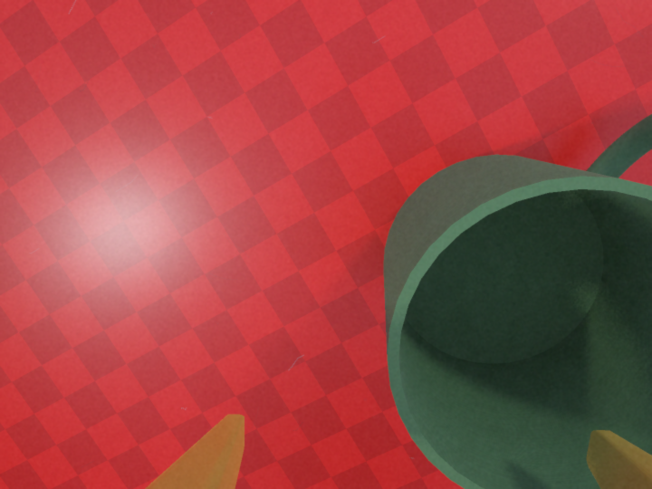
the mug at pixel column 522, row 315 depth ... 8.8 in
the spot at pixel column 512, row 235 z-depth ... 8.5 in
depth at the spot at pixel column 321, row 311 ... 9.2 in
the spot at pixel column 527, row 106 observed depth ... 8.2 in
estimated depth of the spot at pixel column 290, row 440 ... 9.8 in
